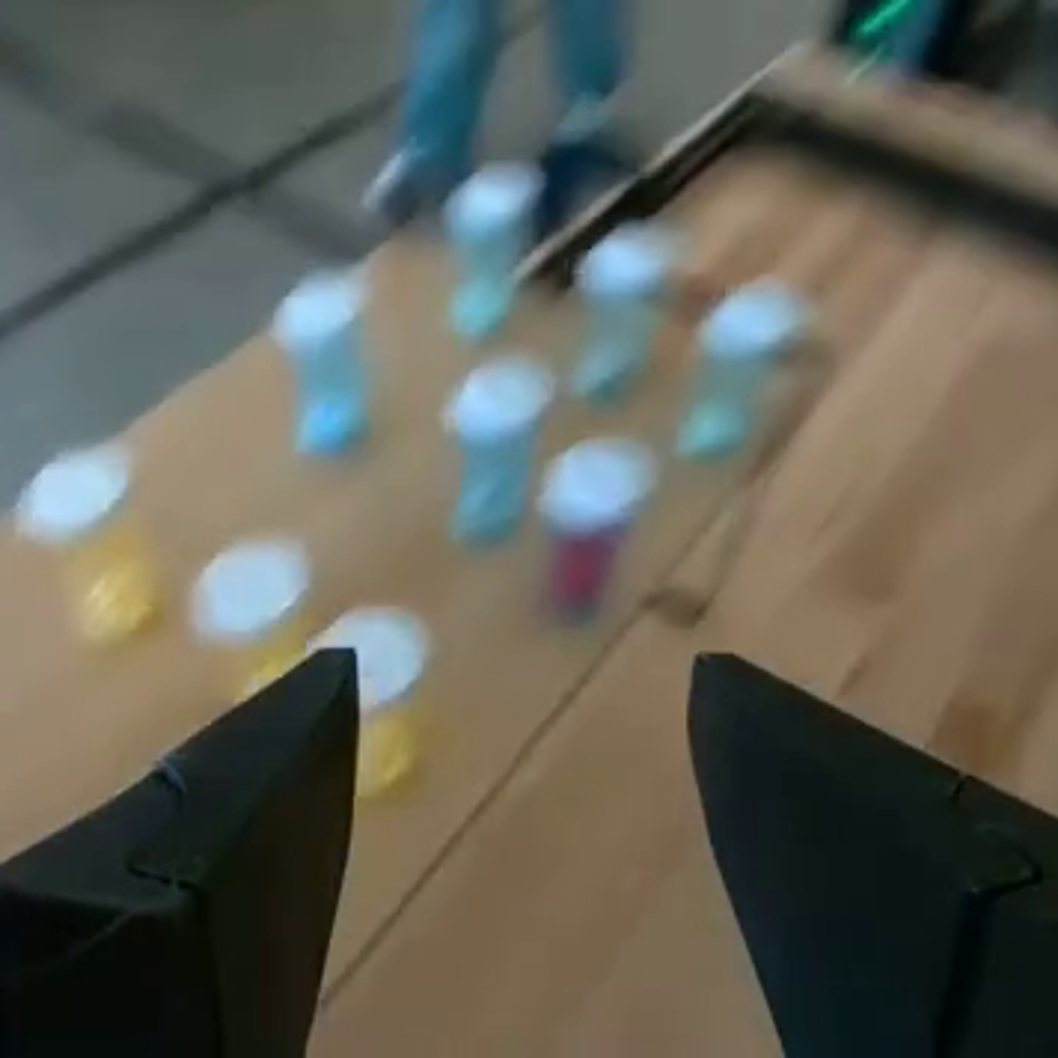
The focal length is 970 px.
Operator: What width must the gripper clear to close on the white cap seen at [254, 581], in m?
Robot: 0.030
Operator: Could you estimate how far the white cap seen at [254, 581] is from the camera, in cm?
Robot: 25.1
